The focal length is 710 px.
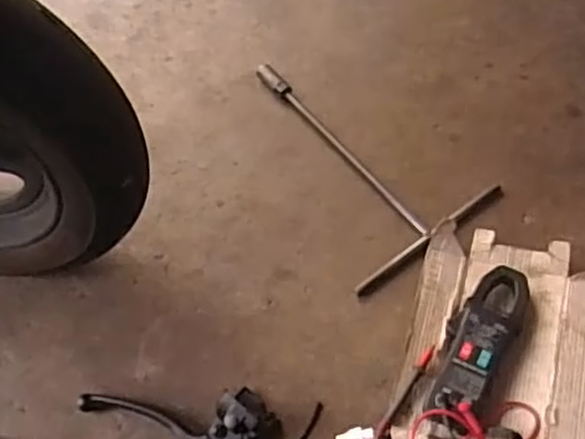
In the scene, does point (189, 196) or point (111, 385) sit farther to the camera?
point (189, 196)

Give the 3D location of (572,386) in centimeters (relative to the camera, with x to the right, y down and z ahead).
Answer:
(25.6, 15.3, 63.6)

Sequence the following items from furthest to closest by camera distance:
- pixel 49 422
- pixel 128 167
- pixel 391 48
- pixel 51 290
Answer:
pixel 391 48 > pixel 51 290 > pixel 49 422 > pixel 128 167

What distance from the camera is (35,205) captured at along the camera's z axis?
2.236 ft

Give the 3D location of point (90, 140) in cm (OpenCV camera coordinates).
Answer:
(-15.4, -6.0, 55.0)

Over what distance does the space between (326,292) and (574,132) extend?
347 mm

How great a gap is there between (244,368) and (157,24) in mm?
508

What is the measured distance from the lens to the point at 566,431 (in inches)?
24.27

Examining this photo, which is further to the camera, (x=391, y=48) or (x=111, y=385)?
(x=391, y=48)

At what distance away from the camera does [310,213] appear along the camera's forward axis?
78.0 centimetres

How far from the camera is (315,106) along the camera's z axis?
33.55 inches

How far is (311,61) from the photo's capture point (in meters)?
0.905

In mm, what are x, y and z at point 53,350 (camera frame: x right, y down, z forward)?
(-239, 132, 724)

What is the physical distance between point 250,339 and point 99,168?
24.0 cm

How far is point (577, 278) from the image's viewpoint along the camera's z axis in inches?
27.30

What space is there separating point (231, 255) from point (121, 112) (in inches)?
9.33

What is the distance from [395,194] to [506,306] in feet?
0.571

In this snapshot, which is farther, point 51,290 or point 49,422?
point 51,290

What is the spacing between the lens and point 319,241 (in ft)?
2.491

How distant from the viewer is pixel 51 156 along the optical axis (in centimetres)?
55.4

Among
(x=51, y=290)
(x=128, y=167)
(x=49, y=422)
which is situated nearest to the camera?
(x=128, y=167)

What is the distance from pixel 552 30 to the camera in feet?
2.926

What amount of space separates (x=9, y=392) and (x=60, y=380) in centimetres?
5.2
